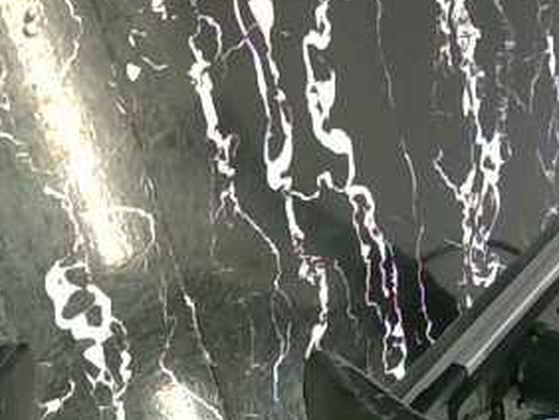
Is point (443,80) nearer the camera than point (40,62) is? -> No.
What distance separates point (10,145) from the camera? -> 277 mm.
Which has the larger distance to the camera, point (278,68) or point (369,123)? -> Point (369,123).
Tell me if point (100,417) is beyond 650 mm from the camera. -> No.
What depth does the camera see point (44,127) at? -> 287 mm.
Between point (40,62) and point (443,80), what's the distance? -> 276 mm.
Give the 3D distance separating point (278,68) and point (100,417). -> 183 mm.
